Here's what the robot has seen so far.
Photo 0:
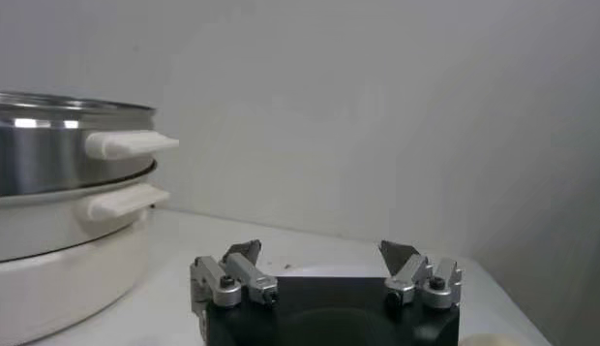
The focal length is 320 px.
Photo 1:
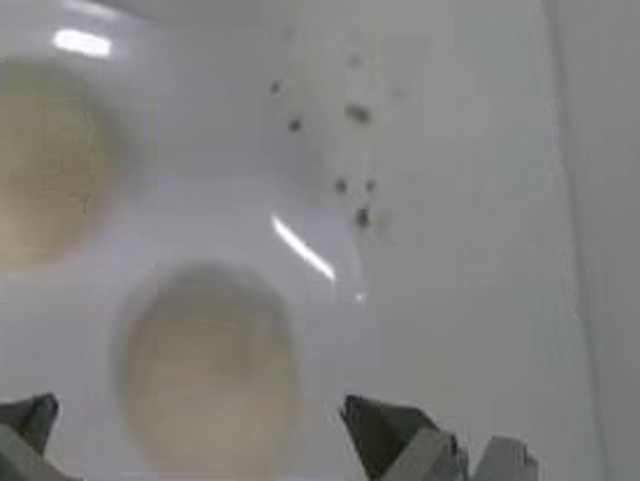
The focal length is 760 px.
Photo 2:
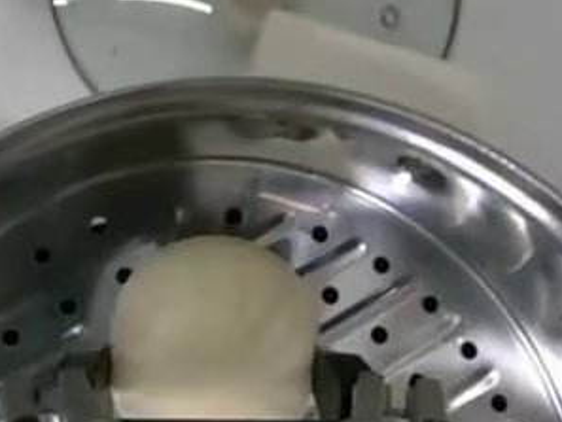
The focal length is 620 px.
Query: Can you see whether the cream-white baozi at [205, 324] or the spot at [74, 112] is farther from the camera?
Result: The cream-white baozi at [205, 324].
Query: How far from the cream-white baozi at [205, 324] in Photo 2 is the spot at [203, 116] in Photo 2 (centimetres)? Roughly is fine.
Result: 7 centimetres.
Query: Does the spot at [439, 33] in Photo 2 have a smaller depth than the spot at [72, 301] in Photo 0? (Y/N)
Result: N.
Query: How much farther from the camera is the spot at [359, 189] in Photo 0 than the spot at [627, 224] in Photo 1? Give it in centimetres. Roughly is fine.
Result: 14 centimetres.
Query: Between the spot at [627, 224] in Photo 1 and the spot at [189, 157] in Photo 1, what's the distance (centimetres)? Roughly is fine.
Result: 27 centimetres.
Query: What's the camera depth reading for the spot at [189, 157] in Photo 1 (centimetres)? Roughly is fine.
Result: 35 centimetres.
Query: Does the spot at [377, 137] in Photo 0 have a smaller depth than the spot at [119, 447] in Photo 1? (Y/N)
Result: N.
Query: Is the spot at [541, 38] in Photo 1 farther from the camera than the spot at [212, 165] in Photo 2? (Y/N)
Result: Y.
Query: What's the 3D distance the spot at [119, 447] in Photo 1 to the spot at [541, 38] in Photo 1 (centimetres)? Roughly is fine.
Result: 35 centimetres.
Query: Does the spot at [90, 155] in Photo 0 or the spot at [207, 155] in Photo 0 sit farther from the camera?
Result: The spot at [207, 155] in Photo 0.
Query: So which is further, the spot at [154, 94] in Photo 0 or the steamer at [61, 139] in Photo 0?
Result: The spot at [154, 94] in Photo 0.
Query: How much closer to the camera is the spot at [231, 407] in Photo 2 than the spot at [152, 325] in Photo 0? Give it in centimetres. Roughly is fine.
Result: 13 centimetres.
